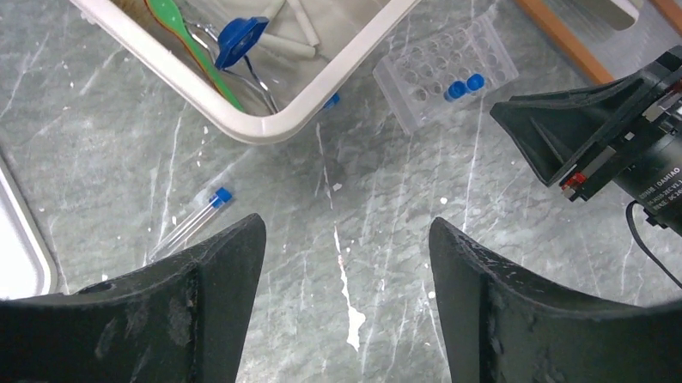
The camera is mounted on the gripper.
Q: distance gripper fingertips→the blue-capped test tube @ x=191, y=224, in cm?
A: approx 21.8 cm
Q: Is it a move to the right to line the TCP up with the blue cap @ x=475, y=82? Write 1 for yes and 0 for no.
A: 1
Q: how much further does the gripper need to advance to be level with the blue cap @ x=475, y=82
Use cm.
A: 17.8 cm from the fingertips.
